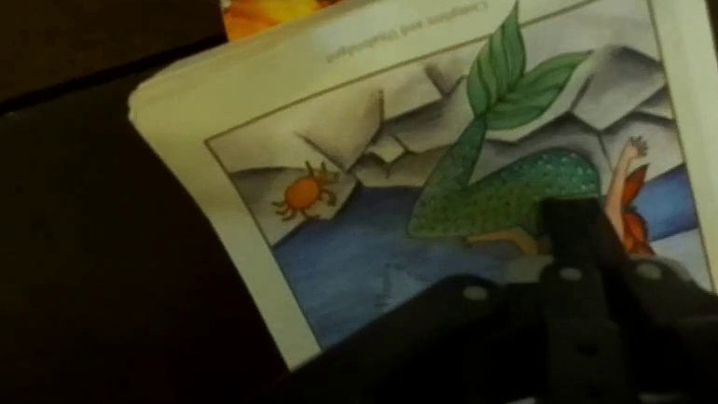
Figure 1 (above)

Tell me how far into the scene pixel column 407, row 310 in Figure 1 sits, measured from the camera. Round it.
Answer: Around 0.12m
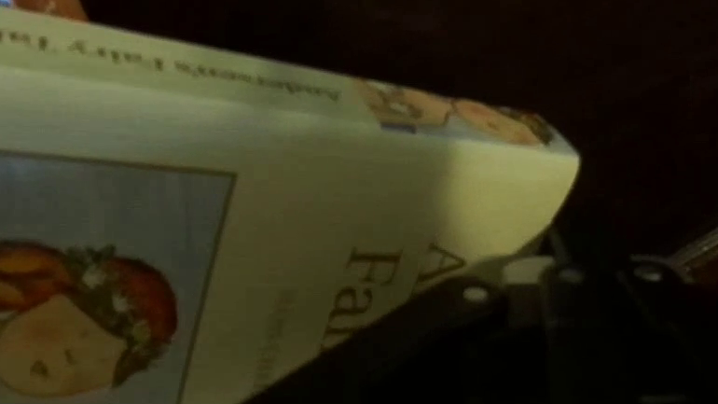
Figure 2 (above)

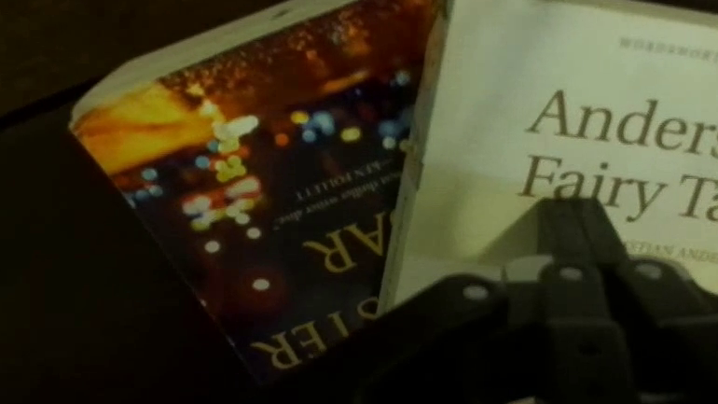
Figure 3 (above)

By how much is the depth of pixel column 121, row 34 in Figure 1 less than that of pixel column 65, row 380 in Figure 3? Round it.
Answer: 0.04m
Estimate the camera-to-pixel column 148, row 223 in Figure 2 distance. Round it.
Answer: Around 0.12m
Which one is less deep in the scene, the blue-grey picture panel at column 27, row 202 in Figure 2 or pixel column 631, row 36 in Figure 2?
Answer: The blue-grey picture panel at column 27, row 202 in Figure 2
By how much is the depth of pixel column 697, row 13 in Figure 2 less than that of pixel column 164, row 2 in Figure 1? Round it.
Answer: 0.03m
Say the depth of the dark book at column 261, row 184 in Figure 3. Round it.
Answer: Around 0.20m
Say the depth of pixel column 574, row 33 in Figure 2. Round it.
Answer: Around 0.17m
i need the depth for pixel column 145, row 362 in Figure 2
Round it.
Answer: Around 0.13m
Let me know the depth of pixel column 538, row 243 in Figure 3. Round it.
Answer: Around 0.16m
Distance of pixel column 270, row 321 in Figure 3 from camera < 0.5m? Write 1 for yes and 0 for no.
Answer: 1
